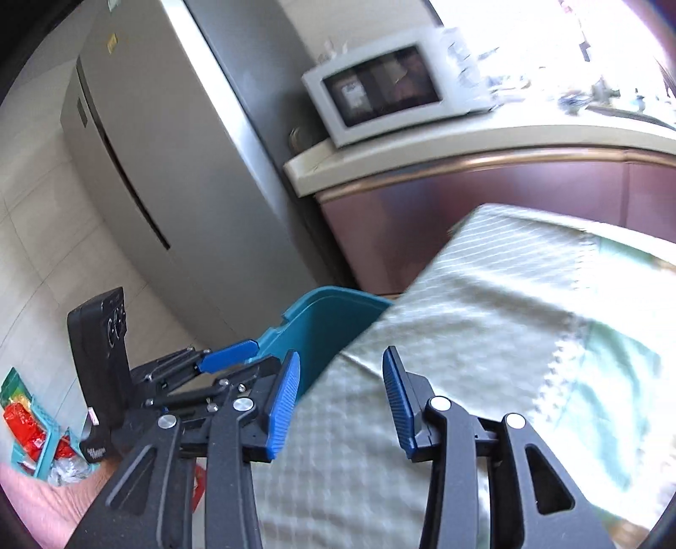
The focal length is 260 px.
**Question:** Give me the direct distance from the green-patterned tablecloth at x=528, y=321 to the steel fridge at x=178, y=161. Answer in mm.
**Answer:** 707 mm

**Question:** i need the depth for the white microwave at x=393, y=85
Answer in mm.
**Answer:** 479 mm

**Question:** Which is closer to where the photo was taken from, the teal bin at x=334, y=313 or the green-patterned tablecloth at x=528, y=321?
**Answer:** the green-patterned tablecloth

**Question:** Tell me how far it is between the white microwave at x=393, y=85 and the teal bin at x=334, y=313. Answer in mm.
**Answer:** 567 mm

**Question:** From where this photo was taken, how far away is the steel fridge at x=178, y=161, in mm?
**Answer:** 476 mm

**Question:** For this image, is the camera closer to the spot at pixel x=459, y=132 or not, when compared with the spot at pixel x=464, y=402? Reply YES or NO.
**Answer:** NO

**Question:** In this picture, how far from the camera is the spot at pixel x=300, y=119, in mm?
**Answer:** 612 mm

